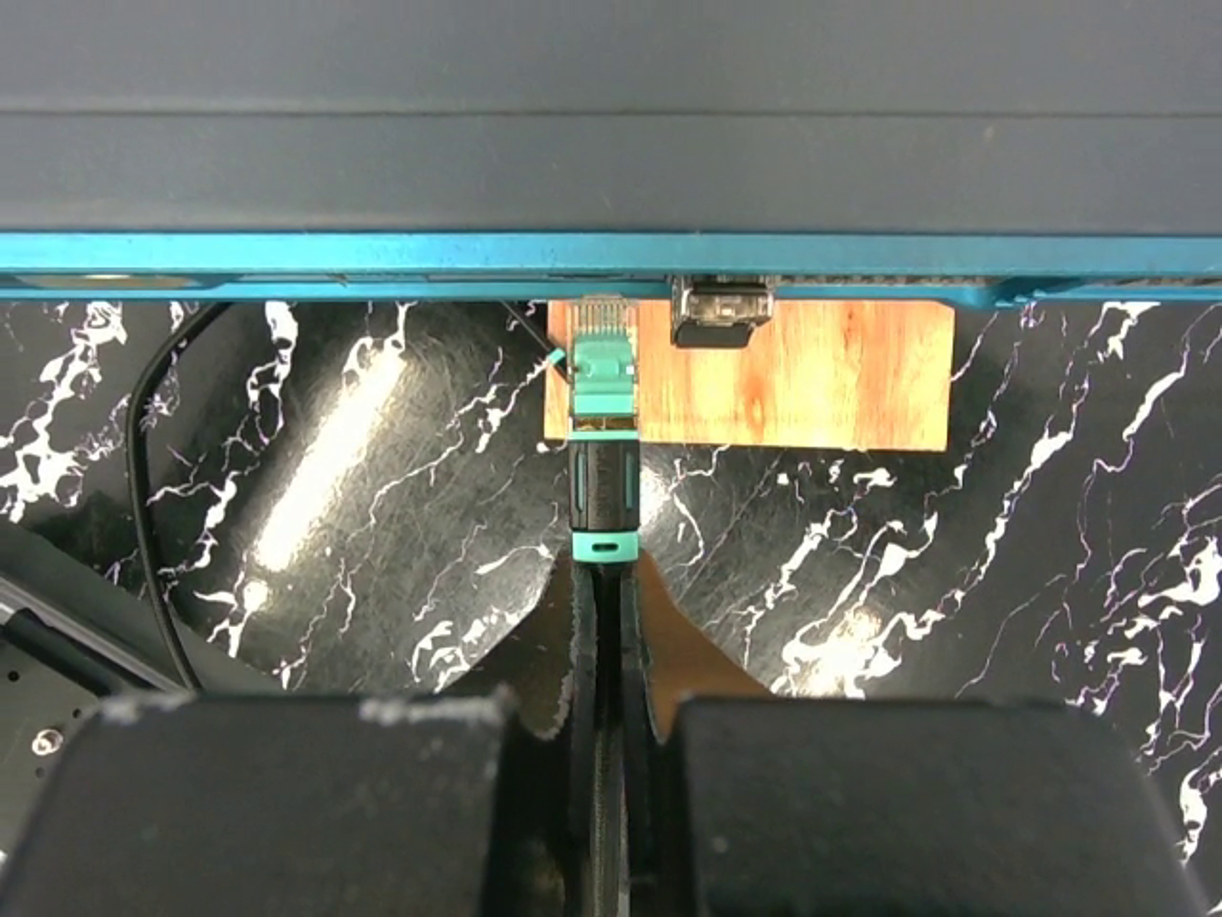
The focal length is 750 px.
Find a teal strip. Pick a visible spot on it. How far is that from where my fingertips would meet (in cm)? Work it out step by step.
Where the fingertips would meet: at (609, 564), depth ≈ 14.9 cm
Teal strip: at (592, 545), depth ≈ 12.7 cm
Ahead = object depth − fingertip depth = 12.7 − 14.9 = -2.2 cm
Right of the fingertips ≈ -0.3 cm
Down from the fingertips ≈ -0.6 cm
Distance = √(ahead² + right² + down²) = √((-2.2)² + (-0.3)² + (-0.6)²) = 2.3 cm
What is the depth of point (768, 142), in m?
0.099
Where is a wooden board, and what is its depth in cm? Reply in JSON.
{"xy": [842, 373], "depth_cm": 40.8}
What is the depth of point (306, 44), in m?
0.097
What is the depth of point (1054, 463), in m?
0.429
